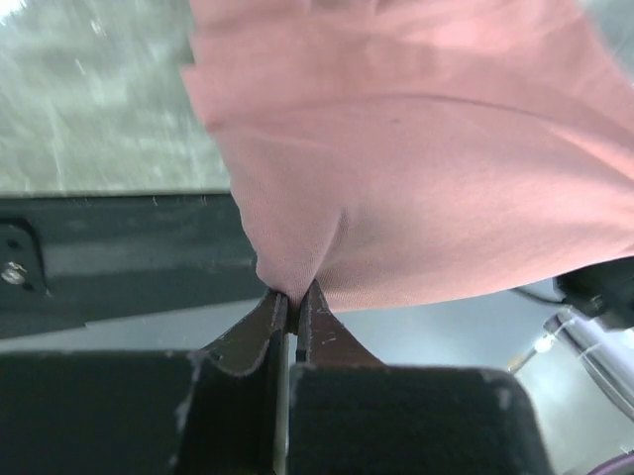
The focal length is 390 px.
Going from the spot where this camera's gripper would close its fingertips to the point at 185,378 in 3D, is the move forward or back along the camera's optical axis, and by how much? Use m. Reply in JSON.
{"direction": "back", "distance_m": 0.115}

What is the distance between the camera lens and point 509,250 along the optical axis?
0.19m

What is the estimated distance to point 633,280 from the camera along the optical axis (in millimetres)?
355

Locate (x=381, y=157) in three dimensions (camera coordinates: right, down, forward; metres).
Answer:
(0.032, -0.040, 0.190)

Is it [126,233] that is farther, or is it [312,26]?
[126,233]

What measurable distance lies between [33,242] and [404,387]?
29.5 cm

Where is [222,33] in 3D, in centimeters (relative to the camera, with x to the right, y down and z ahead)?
(-5.0, -11.1, 20.5)

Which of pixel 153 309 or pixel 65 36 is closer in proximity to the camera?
pixel 65 36

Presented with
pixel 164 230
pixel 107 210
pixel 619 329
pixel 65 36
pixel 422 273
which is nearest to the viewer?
pixel 422 273

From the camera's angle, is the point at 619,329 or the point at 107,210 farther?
the point at 619,329

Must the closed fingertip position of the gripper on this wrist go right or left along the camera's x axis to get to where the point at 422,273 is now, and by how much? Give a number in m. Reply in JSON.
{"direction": "right", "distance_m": 0.053}

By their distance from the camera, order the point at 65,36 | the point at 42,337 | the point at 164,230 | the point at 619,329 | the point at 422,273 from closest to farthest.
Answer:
the point at 422,273 < the point at 65,36 < the point at 164,230 < the point at 42,337 < the point at 619,329

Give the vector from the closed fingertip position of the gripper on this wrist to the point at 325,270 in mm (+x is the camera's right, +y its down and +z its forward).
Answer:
(10, -6, 5)

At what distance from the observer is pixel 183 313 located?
0.35 m

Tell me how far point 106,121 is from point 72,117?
1.7cm

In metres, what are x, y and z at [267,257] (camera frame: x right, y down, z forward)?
(-0.017, 0.006, 0.142)

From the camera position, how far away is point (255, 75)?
210 millimetres

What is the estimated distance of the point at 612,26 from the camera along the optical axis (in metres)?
0.31

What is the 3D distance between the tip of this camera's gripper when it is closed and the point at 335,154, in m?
0.07

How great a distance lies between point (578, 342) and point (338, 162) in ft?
2.77

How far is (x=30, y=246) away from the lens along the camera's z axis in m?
0.25

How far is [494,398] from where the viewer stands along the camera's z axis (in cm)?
3.2

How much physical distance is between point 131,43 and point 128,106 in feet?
0.12

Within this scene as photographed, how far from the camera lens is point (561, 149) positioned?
0.22 metres

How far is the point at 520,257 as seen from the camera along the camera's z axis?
18.9 centimetres

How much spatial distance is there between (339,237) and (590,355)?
0.87 m
